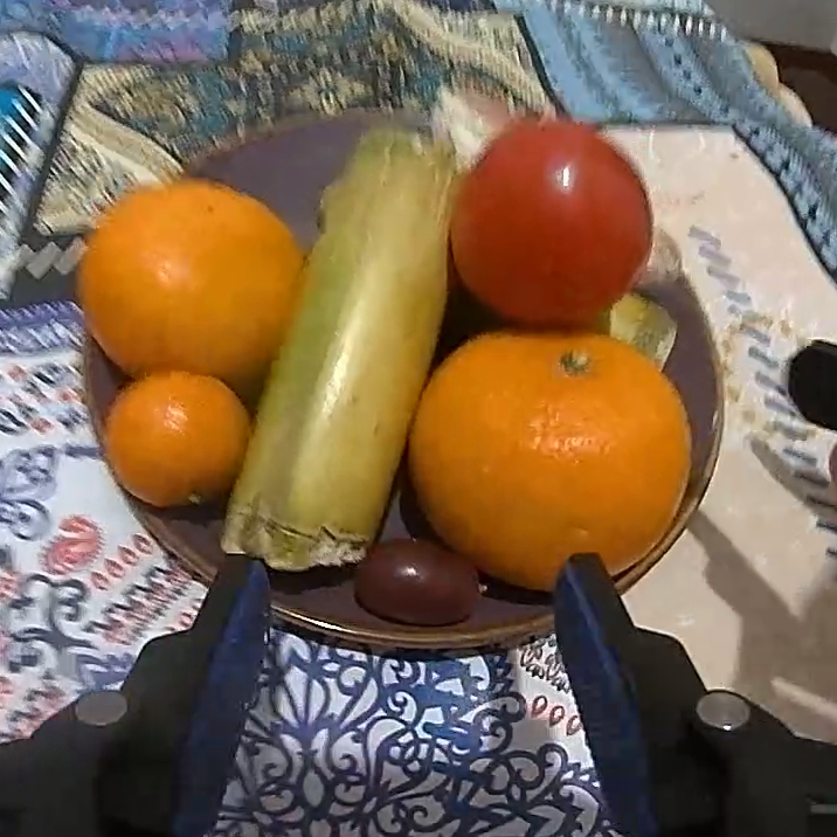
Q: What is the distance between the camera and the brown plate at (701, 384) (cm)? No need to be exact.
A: 21 centimeters
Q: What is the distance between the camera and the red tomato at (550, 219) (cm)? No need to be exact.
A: 15 centimeters
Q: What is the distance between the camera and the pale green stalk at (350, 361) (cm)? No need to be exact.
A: 16 centimeters
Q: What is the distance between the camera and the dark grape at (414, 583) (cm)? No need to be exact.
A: 16 centimeters
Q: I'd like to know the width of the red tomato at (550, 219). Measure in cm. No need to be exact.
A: 5 centimeters
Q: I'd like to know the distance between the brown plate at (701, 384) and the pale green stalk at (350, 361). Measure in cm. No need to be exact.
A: 12 centimeters
